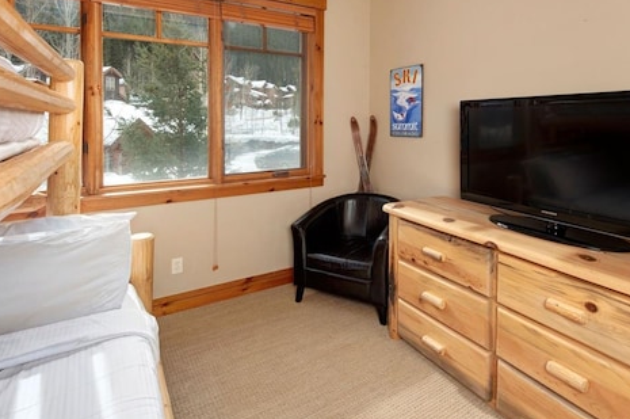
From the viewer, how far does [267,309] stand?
116 inches

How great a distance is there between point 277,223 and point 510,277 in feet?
6.38

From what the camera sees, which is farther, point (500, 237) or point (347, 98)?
point (347, 98)

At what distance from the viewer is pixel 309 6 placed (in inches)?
122

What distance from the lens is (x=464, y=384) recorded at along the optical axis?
2010 millimetres

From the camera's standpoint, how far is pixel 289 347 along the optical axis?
8.03ft

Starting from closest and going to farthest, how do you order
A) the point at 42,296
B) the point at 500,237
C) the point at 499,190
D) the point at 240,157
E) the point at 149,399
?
the point at 149,399, the point at 42,296, the point at 500,237, the point at 499,190, the point at 240,157

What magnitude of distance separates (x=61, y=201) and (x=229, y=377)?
1.21 metres

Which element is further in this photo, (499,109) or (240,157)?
(240,157)

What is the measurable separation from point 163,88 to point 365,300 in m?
1.98

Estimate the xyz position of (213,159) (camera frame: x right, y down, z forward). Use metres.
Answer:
(-0.74, -0.38, 2.97)

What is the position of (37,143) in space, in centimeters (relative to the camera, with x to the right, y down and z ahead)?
(-108, -27, 163)

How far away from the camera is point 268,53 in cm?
311

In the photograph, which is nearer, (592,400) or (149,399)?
(149,399)

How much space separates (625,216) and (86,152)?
9.39ft

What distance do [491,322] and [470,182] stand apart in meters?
0.84

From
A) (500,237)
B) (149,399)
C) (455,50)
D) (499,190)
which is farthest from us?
(455,50)

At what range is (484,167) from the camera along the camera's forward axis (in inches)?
87.2

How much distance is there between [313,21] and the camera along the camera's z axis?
3143mm

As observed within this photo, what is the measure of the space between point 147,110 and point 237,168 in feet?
2.48

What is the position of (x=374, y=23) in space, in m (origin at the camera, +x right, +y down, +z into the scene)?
(0.52, -1.61, 3.35)

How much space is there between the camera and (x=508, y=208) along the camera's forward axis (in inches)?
82.6

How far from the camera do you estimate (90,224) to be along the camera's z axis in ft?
5.32
